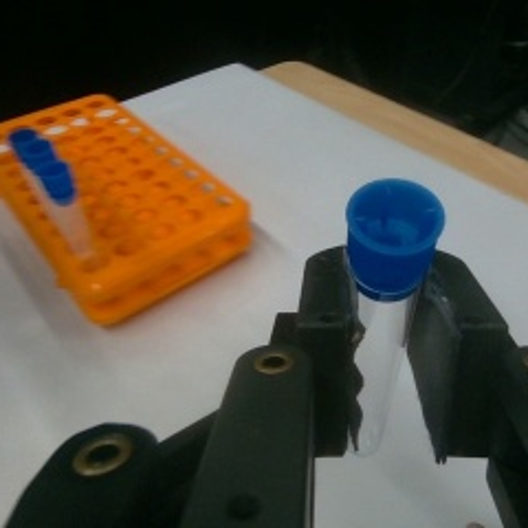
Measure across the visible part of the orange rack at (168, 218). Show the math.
Real span ≈ 12.6 cm
Edges: (35, 242), (172, 146)
Span in pixels = sqrt((172 - 35)^2 + (242 - 146)^2) = 167 px
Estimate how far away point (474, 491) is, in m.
0.242
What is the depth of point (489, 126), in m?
1.710
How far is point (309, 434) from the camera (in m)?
0.057
